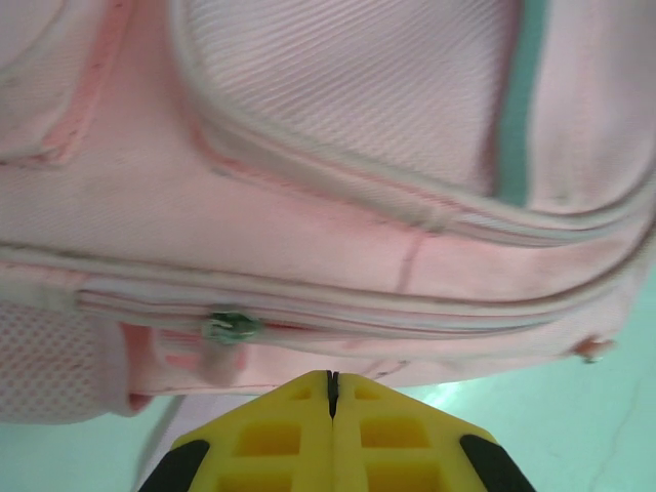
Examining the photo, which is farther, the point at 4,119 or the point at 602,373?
the point at 602,373

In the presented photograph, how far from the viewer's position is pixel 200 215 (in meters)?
0.111

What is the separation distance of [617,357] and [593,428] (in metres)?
0.045

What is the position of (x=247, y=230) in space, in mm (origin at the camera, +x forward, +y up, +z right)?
(113, 4, -23)

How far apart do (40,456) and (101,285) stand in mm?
119

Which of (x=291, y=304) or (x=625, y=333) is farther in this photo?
(x=625, y=333)

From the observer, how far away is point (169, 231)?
0.110 m

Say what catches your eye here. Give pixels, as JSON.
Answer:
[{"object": "bag", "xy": [359, 154]}]

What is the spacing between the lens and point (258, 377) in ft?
0.532

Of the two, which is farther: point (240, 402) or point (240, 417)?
point (240, 402)

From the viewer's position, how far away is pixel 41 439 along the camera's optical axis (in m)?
0.171

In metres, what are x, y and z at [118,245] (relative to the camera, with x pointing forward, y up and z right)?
(0.108, 0.000, -0.057)

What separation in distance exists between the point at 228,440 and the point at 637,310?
0.280 metres

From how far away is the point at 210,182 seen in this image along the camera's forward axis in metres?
0.112

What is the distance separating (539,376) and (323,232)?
183 mm

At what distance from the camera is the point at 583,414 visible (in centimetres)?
23.1

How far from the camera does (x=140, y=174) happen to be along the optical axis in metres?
0.109

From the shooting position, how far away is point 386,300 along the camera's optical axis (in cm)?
12.1
